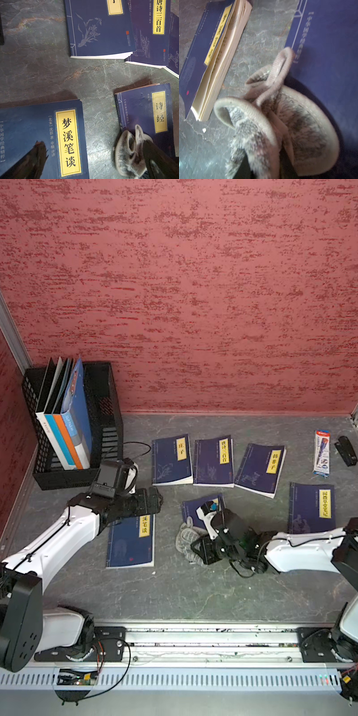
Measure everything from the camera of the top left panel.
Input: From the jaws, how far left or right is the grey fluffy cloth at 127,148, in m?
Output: Right by 0.064 m.
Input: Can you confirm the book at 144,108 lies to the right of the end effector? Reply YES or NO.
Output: YES.
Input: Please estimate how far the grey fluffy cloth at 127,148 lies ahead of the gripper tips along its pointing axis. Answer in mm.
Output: 63 mm.
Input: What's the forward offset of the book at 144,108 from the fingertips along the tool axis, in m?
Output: 0.133 m.
